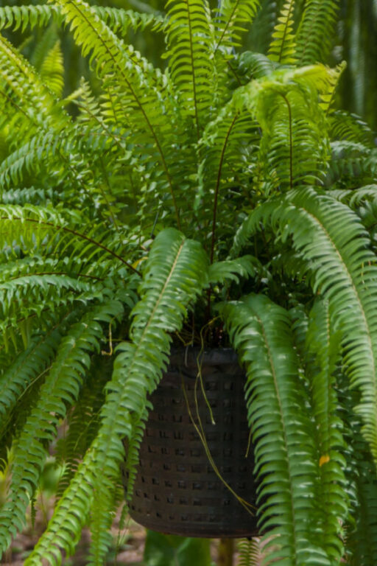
What's the end-to-end length of the dark wicker basket? Report lengths in feet.
Looks like 0.9 ft.
Depth estimate for the green fern frond seen at (131,379), please. Report lengths in feet.
Estimated at 4.0 ft.
What is the depth value of the dark wicker basket? Report lengths in feet.
About 4.7 ft from the camera.
